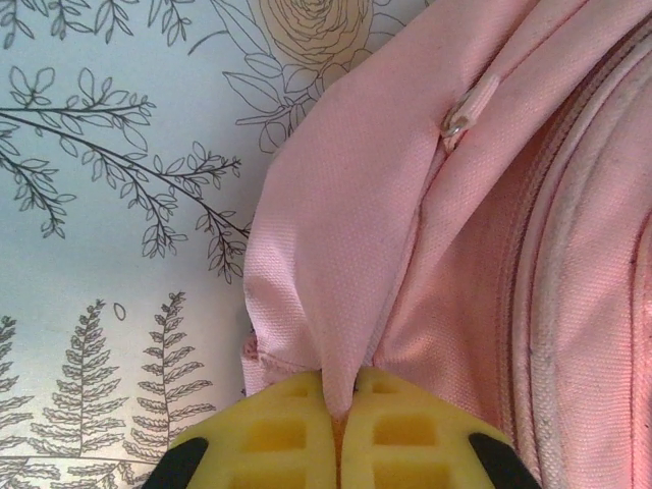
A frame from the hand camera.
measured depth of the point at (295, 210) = 3.5 inches
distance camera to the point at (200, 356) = 4.7 inches
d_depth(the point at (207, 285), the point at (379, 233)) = 1.3 inches
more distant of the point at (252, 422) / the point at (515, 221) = the point at (515, 221)
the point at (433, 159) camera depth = 3.5 inches
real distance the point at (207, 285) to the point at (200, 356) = 0.9 inches
